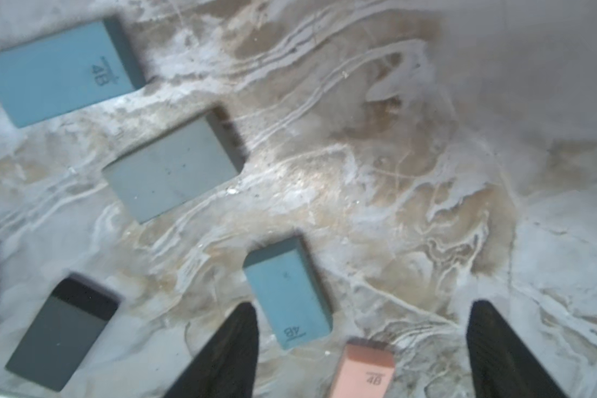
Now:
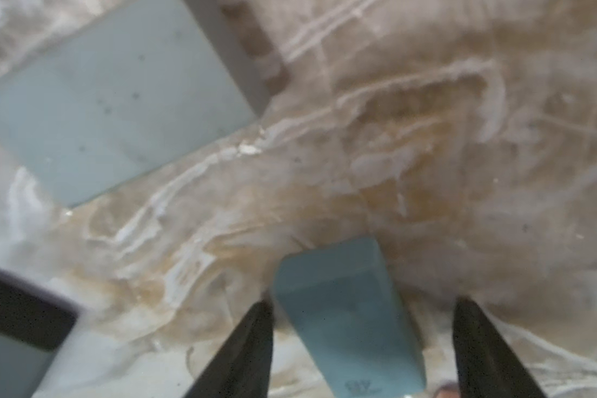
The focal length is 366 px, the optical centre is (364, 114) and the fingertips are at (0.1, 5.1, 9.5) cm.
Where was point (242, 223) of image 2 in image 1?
[226, 233]
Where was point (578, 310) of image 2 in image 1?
[416, 278]
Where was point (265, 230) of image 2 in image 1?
[239, 237]
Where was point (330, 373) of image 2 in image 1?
[275, 324]
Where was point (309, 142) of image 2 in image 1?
[263, 186]
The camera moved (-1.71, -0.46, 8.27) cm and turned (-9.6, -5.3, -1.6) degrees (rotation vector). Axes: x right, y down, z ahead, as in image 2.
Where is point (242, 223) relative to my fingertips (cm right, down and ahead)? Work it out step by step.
In image 1: (226, 233)
Lens distortion: small, but non-square pixels can throw off triangulation
Estimated depth ≈ 8.4 cm
Right of the camera = (x − centre x) × depth ÷ focal length = (242 − 364) × 8.4 ÷ 366 = -2.8 cm
Down from the camera = (y − centre y) × depth ÷ focal length = (223 − 114) × 8.4 ÷ 366 = 2.5 cm
Offset = (right, down, depth) − fingertips = (-2.8, 2.5, 8.4) − (0.1, 5.1, 9.5) = (-2.9, -2.6, -1.1) cm
Between the fingers? no
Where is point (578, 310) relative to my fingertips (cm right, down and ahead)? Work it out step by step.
In image 1: (416, 278)
Lens distortion: small
With the camera's turn undone = (416, 278) rotated by (9.6, 5.3, 1.6) degrees = (443, 213)
Parallax in x = 443 − 578 = -135 px
Pixels from centre = 443 − 364 = 79 px
Depth = (focal length × move right − pixels from centre × move ahead) ÷ parallax = (366 × (-1.71) − 79 × 8.27) ÷ (-135) = (-625.86 − 653.33) ÷ (-135) = -1279.19 ÷ (-135) = 9.5 cm
Right of the camera ≈ 5.6 cm
Down from the camera ≈ 4.8 cm
Offset = (right, down, depth) − fingertips = (5.6, 4.8, 9.5) − (0.1, 5.1, 9.5) = (5.5, -0.3, 0.0) cm
Between the fingers? no
